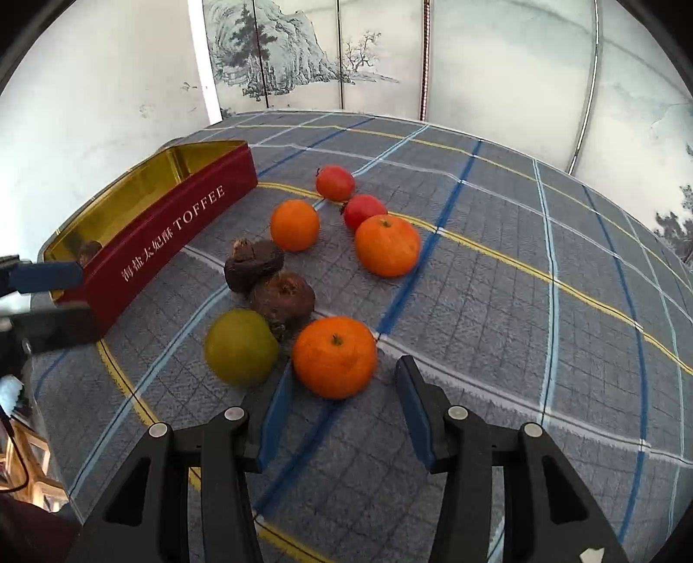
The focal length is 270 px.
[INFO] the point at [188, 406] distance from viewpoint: 4.6 inches
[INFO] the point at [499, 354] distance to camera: 5.1 inches
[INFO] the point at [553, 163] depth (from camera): 20.9 inches
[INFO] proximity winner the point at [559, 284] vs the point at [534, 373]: The point at [534, 373]
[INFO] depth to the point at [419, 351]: 5.3 inches
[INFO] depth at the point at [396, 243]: 5.9 inches
